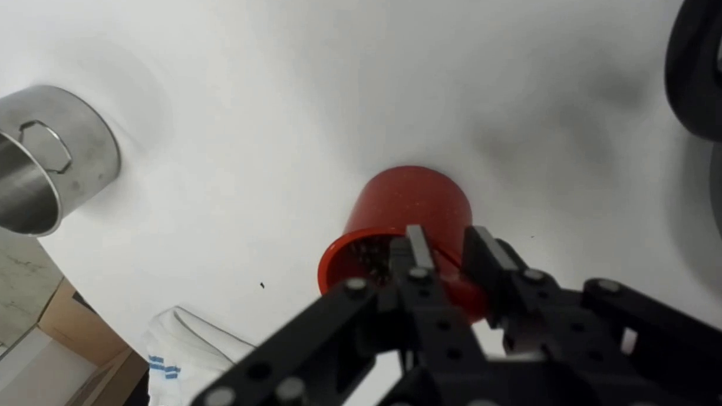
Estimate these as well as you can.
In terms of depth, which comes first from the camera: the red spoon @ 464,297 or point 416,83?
red spoon @ 464,297
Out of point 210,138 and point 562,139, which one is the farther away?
point 210,138
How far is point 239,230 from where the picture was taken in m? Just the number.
0.365
